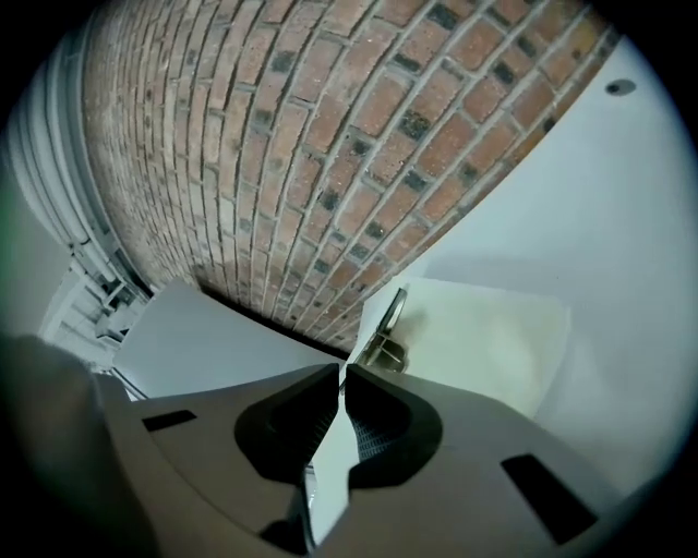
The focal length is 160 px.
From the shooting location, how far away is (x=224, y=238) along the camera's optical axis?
0.433m

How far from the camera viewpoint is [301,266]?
46.0 centimetres

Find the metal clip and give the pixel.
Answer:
(383, 332)

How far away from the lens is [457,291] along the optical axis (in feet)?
0.462

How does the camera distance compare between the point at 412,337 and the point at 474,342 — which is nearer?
the point at 474,342

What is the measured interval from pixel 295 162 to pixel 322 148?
60 millimetres

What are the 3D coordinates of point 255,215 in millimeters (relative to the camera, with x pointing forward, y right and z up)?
(360, -224, 167)

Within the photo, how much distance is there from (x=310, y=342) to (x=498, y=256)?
0.861 m

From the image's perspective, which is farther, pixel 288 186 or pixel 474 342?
pixel 288 186

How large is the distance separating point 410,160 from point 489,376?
0.302m

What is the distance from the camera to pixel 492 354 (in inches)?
3.40

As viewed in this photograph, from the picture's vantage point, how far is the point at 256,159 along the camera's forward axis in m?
0.260

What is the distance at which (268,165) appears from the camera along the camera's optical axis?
26.7 cm

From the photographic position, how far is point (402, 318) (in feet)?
0.643

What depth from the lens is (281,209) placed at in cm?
33.9

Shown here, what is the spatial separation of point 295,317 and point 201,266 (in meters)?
0.483

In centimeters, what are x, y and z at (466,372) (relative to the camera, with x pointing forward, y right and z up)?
(10.8, 9.9, -7.4)

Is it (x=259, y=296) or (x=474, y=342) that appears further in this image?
(x=259, y=296)

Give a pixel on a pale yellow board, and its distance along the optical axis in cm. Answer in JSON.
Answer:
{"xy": [481, 337], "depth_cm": 10.0}
